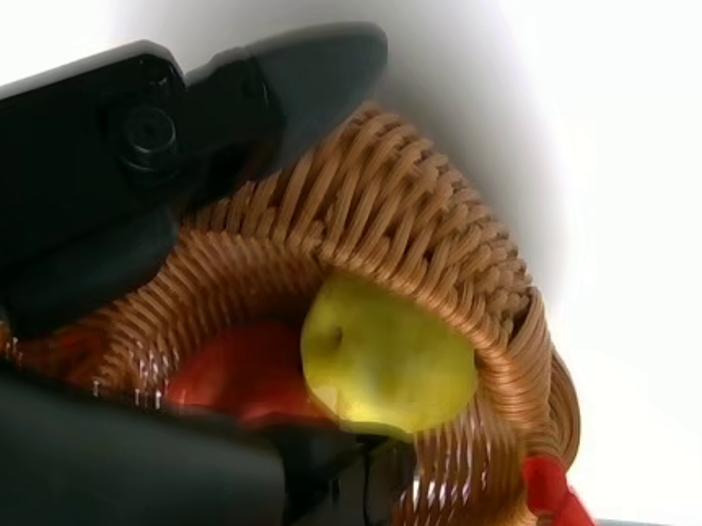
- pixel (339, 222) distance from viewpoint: 5.0 in.
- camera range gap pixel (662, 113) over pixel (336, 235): 3.2 in.
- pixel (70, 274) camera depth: 2.9 in.
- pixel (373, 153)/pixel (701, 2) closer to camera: Pixel (373, 153).
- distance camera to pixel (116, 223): 3.0 in.
